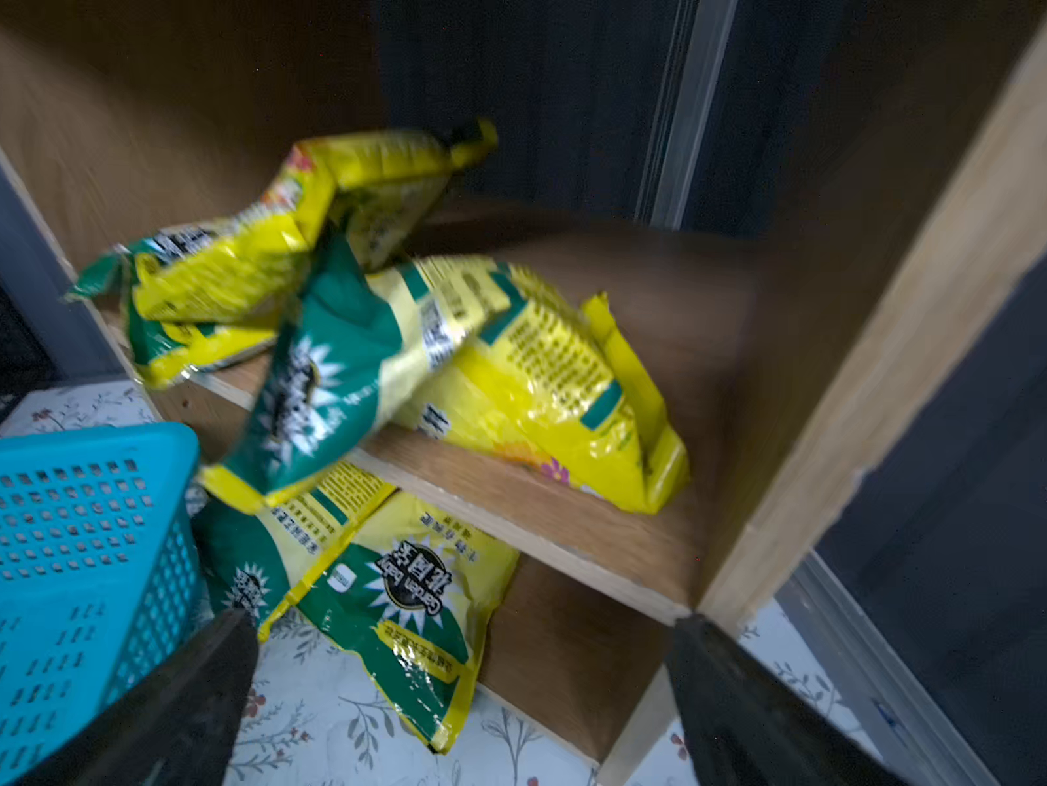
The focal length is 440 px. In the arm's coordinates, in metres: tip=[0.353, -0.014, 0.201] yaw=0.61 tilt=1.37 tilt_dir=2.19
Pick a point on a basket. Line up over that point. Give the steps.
Basket: at (27, 452)
Where the gripper would land: below the image
Error right in the image ~ -0.273 m
Error up in the image ~ 0.142 m
Image right, in the arm's axes = (cos(yaw), sin(yaw)) = (cos(0.61), sin(0.61)) = (0.820, 0.573)
Image up, in the arm's axes = (-sin(yaw), cos(yaw)) = (-0.573, 0.820)
Move = error right * image right + error up * image up = -0.273 * (0.820, 0.573) + 0.142 * (-0.573, 0.820) = (-0.305, -0.040) m
Goal = tip + move = (0.353, -0.014) + (-0.305, -0.040) = (0.048, -0.054) m
Length of the move = sqrt((-0.305)**2 + (-0.040)**2) = 0.308 m
Lined up before moving (within 0.02 m)? 0.308 >= 0.02, so no
